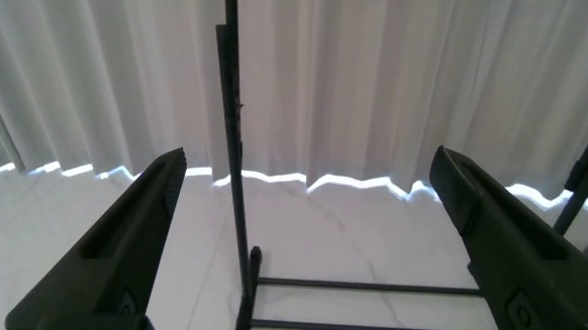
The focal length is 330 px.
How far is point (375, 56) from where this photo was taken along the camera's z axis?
1.18m

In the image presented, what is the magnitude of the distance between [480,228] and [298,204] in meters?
1.16

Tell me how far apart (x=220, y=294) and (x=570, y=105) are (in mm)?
1396

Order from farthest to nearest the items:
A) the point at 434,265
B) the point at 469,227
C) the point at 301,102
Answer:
1. the point at 301,102
2. the point at 434,265
3. the point at 469,227

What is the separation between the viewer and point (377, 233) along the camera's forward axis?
1.20m

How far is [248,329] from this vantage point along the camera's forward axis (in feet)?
2.75

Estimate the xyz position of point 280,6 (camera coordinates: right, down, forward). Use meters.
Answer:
(-0.047, -0.539, 1.109)

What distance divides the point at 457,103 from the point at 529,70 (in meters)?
0.26

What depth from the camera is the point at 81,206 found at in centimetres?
124.3

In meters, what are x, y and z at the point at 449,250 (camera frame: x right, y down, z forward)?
(0.532, 0.296, 1.140)

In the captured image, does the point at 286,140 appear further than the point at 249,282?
Yes

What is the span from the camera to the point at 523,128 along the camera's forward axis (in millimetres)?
1296

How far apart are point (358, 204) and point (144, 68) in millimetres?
989

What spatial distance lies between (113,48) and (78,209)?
0.63m

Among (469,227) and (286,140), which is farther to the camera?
(286,140)

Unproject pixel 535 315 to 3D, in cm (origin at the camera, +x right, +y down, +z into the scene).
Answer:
(9.2, 5.8, 12.7)

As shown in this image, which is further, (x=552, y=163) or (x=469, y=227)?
(x=552, y=163)

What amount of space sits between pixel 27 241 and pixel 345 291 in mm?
1078

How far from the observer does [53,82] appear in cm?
124.8

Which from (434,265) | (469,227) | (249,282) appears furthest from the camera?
(434,265)

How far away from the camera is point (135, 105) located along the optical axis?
1.31m

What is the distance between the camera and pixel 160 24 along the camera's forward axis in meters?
1.13

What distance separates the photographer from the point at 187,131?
1.35m
